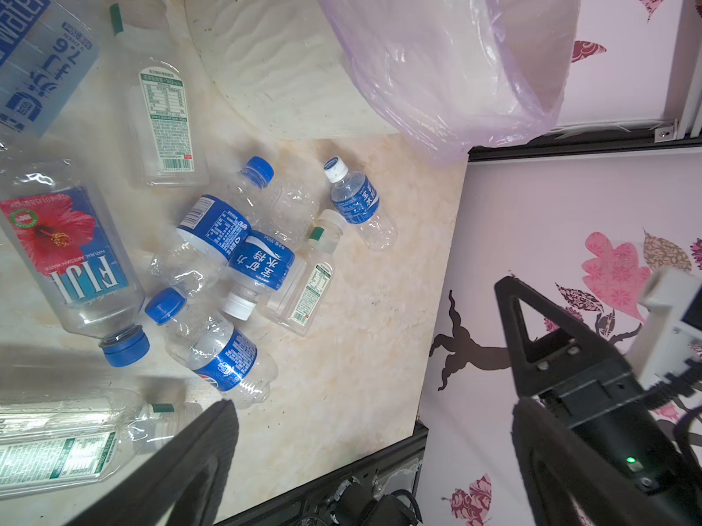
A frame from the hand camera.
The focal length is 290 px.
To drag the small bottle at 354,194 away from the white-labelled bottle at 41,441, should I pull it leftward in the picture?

no

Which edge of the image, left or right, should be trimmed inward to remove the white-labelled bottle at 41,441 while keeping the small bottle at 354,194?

left

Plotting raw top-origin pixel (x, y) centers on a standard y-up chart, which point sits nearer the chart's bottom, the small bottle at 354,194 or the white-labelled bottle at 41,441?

the small bottle

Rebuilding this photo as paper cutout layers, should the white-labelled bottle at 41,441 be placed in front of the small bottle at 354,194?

yes

